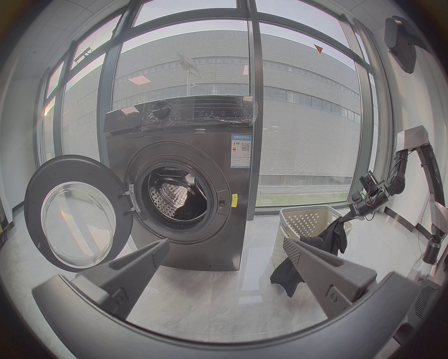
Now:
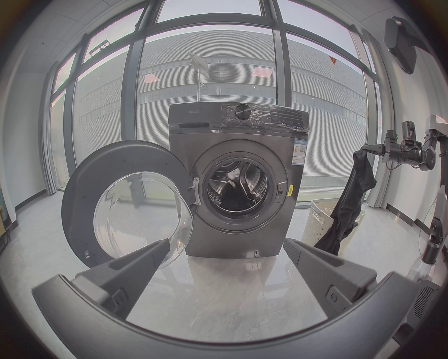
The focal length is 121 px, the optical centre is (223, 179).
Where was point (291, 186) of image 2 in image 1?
[235, 195]
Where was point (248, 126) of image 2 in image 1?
[169, 125]
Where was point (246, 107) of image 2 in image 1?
[165, 104]
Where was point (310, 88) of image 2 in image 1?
[289, 79]
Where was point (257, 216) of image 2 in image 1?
[200, 228]
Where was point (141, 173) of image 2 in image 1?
[70, 183]
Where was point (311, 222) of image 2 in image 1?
[280, 236]
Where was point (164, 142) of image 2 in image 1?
hidden
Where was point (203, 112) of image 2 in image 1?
[128, 117]
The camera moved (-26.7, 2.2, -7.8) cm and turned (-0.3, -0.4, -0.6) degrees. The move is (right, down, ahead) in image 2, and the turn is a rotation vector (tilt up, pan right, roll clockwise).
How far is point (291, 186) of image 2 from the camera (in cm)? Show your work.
Same point in image 1: (235, 195)
Lens distortion: too large to triangulate
Estimated depth ≈ 51.8 cm
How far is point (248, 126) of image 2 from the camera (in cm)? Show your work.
Same point in image 1: (169, 125)
Lens distortion: too large to triangulate
Estimated depth ≈ 43.7 cm
